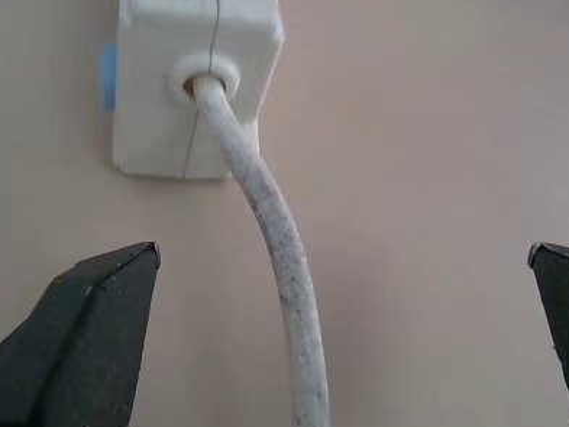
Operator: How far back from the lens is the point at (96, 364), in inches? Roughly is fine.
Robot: 3 in
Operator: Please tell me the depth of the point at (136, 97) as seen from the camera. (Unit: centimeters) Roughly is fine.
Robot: 14 cm
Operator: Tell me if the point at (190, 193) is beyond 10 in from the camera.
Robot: Nope
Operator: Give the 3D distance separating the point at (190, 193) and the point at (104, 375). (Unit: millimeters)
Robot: 88 mm
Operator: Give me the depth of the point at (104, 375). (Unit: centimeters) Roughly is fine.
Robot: 8 cm
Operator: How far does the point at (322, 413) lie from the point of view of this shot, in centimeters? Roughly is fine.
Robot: 10 cm
